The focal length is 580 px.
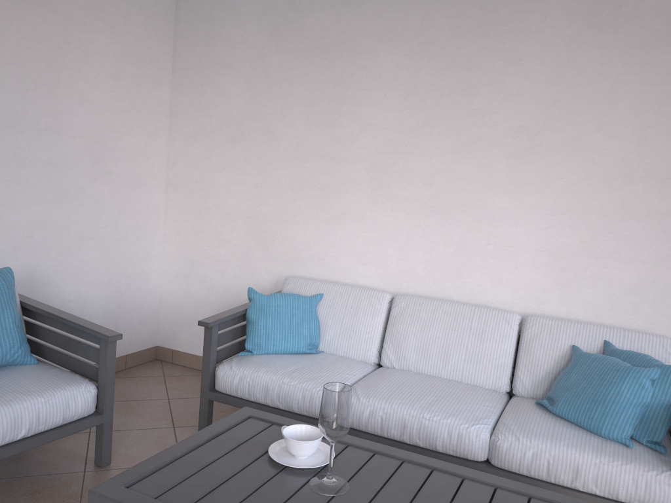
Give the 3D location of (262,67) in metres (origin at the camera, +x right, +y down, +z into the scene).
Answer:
(-0.45, -1.13, 3.57)

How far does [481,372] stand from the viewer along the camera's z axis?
2.79 meters

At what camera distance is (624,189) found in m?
2.77

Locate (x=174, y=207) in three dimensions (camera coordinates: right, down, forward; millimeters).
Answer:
(-1085, -294, 3920)

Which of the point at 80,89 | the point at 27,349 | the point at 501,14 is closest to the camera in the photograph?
the point at 27,349

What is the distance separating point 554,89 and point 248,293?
6.12 feet

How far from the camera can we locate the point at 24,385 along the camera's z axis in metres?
2.31

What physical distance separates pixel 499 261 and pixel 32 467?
93.8 inches

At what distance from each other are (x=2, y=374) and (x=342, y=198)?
1.91 m

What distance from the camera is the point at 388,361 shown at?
2.99 metres

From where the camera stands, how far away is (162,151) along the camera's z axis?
387 cm

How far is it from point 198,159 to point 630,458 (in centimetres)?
293

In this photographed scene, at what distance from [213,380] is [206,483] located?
4.44 ft

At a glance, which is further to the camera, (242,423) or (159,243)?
(159,243)

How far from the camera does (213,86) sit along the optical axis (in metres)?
3.73

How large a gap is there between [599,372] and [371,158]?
1631mm

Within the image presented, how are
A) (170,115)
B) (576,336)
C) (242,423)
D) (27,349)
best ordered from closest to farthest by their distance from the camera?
(242,423) < (27,349) < (576,336) < (170,115)

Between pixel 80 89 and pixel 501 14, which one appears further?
pixel 80 89

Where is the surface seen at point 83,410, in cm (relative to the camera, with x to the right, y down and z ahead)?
(-104, 66, 241)

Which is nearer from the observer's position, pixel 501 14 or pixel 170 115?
pixel 501 14

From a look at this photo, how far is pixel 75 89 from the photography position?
3.20 m

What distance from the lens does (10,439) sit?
84.7 inches

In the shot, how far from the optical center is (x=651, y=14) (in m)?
2.67
